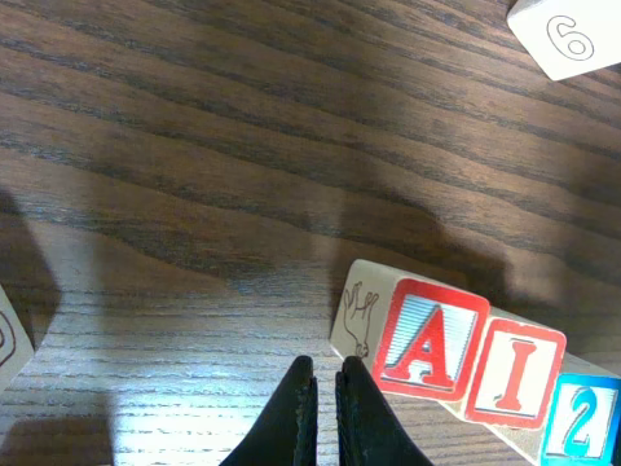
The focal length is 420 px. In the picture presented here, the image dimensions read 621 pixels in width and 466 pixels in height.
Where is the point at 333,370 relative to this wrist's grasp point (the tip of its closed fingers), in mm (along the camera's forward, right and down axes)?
(36, 5, 9)

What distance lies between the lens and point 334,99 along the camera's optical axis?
0.405ft

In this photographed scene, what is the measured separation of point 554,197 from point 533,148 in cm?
2.0

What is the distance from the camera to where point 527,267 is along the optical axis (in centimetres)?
14.9

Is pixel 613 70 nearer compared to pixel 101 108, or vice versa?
pixel 101 108

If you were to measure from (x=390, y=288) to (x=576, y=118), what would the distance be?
106 millimetres

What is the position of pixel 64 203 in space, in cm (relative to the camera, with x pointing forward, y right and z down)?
(10.6, -6.1, -0.7)

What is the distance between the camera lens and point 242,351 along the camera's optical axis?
122 mm

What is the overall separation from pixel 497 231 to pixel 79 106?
0.432ft

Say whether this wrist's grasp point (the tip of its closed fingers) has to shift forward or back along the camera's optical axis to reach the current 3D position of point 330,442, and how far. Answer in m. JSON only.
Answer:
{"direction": "forward", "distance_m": 0.038}

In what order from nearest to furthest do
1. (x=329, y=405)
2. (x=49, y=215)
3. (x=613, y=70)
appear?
1. (x=49, y=215)
2. (x=329, y=405)
3. (x=613, y=70)

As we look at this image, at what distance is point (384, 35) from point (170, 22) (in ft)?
0.201

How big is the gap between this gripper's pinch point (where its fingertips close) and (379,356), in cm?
1.7

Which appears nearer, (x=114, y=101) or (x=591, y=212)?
(x=114, y=101)

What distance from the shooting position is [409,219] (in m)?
0.134

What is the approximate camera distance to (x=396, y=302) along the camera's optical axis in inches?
4.03

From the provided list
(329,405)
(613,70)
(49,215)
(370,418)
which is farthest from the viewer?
(613,70)

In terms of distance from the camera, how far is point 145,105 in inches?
4.31

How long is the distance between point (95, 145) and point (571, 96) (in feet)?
0.514

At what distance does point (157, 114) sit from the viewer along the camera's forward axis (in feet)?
0.363

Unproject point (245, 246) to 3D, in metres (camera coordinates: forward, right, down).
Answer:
(0.120, -0.018, 0.004)

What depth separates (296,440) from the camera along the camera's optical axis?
65mm

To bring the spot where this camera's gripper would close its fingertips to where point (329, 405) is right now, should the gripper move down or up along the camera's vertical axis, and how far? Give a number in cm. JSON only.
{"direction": "down", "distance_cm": 2.0}

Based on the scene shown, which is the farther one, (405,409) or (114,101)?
(405,409)

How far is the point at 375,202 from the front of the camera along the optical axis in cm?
13.0

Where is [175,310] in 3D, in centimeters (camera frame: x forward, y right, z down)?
(11.6, -3.7, 2.1)
